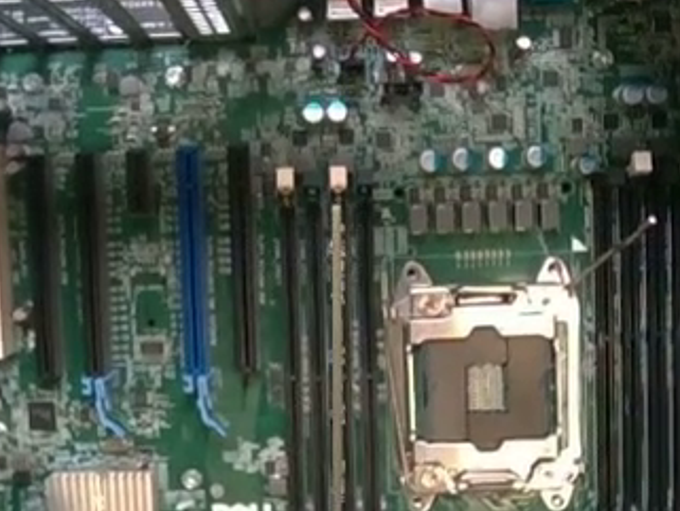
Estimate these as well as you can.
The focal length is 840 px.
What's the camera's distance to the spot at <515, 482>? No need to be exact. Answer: 342 millimetres
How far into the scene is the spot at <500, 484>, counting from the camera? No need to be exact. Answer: 343 millimetres
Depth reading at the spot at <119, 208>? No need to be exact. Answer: 335 millimetres
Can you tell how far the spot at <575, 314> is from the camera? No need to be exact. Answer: 342 millimetres
